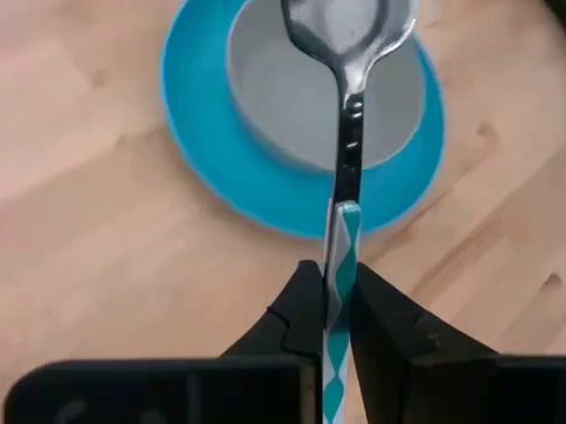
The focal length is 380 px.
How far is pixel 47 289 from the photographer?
0.864 ft

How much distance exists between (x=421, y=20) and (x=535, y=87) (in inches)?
6.55

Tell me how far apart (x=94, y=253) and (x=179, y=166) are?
3.51 inches

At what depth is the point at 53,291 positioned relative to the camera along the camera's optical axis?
10.40 inches

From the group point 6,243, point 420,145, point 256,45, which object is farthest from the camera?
point 420,145

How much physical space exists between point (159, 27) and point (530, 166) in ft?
1.325

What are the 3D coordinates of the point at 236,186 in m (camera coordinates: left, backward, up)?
(0.036, -0.298, 0.019)

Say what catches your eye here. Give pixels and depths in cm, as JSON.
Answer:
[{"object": "fork", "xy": [344, 141], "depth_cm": 9.3}]

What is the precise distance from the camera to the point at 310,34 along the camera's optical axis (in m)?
0.095

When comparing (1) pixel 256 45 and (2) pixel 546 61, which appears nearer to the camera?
(1) pixel 256 45

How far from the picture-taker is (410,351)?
0.192 feet

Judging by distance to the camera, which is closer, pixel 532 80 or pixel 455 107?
pixel 455 107

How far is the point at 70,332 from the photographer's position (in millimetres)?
262

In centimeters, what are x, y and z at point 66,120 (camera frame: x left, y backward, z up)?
(15.9, -28.8, 6.7)

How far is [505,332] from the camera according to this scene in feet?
1.188

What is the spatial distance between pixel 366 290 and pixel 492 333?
34.6 centimetres

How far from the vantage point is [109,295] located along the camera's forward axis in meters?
0.274

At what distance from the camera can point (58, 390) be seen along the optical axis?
1.41 inches
